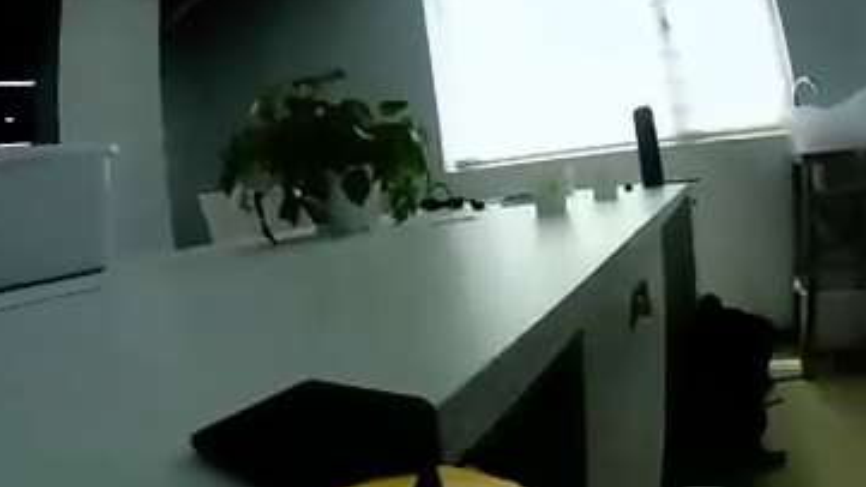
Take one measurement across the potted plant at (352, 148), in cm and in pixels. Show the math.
Real span: about 40.5 cm
Edges: (223, 165), (423, 140)
Span in the image = sqrt((423 - 223)^2 + (165 - 140)^2) = 202 px
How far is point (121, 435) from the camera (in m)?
0.13
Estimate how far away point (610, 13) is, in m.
2.06
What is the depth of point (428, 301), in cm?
28.6
